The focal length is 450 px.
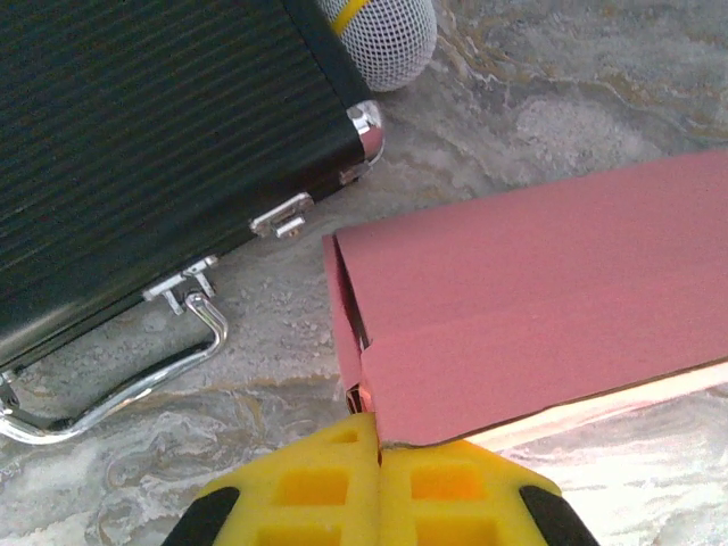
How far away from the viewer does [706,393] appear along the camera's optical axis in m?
0.24

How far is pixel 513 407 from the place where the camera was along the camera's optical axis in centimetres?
8.0

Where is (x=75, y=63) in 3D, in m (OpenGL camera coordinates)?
(-0.102, 0.073, -0.152)

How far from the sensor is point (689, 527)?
235mm

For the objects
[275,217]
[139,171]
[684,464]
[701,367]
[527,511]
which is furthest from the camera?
[684,464]

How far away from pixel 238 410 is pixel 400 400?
0.519ft

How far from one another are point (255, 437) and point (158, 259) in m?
0.10

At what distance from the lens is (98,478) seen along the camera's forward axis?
0.21 metres

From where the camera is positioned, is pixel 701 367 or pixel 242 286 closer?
pixel 701 367

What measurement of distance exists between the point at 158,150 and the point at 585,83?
21.4cm

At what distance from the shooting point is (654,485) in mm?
234

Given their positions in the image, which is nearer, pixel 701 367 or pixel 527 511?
pixel 527 511

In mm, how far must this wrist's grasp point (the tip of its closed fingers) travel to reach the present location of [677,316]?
71

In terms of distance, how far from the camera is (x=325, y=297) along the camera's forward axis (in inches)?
8.76

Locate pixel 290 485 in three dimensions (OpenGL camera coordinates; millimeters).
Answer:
(-13, -33, -70)

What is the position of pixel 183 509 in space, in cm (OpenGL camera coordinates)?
(-9.0, -11.4, -21.4)

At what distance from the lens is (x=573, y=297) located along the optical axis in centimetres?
10.6

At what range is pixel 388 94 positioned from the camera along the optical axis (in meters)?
0.23

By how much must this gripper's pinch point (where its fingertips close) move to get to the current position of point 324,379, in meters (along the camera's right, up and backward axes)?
(-0.024, -0.017, -0.129)

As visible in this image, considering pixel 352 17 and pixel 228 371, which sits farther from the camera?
pixel 228 371

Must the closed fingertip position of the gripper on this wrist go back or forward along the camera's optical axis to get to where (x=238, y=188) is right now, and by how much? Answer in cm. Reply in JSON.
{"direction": "forward", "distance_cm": 6.5}

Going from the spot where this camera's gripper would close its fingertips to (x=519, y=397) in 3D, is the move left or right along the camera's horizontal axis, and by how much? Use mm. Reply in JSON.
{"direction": "right", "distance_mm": 26}

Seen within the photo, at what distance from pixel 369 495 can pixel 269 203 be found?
0.12 metres

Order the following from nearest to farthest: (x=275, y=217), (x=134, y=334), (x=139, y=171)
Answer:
(x=139, y=171) → (x=275, y=217) → (x=134, y=334)

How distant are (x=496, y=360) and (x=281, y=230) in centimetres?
12.1

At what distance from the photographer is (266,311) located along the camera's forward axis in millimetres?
220

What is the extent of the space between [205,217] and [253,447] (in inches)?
4.75
